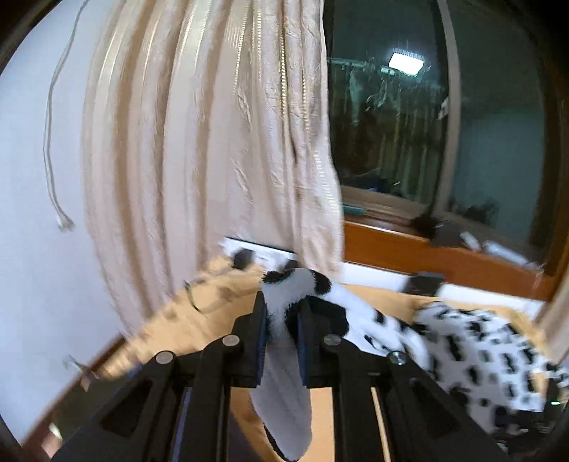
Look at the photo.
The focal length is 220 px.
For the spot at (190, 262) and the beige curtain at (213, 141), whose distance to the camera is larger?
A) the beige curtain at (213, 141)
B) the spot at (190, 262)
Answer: B)
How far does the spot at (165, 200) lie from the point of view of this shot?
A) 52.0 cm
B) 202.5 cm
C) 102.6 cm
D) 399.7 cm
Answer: A)
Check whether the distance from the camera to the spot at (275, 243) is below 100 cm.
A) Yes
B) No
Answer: A)
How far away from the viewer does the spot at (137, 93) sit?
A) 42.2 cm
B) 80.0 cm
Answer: A)
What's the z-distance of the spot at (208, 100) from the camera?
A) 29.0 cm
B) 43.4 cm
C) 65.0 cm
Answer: B)
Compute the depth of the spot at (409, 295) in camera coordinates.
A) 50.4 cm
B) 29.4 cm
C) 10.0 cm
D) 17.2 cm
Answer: A)
